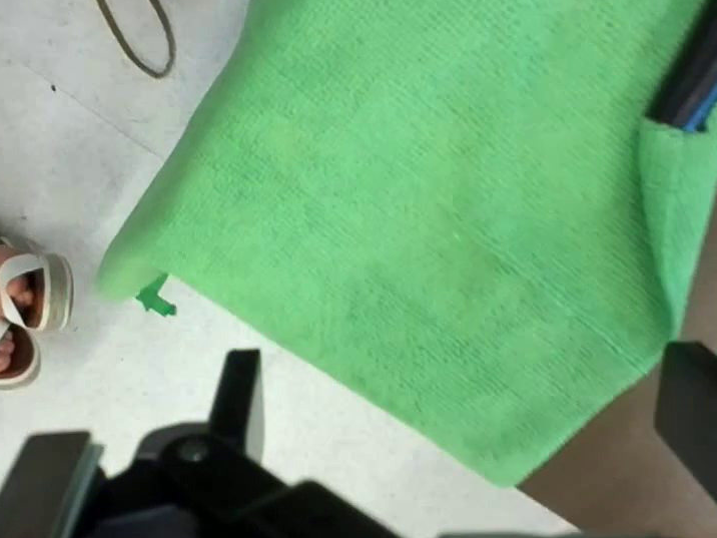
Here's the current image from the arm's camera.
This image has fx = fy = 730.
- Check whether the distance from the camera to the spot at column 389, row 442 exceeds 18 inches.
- yes
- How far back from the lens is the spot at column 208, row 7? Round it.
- 32 inches
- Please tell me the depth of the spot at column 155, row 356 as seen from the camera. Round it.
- 40 inches
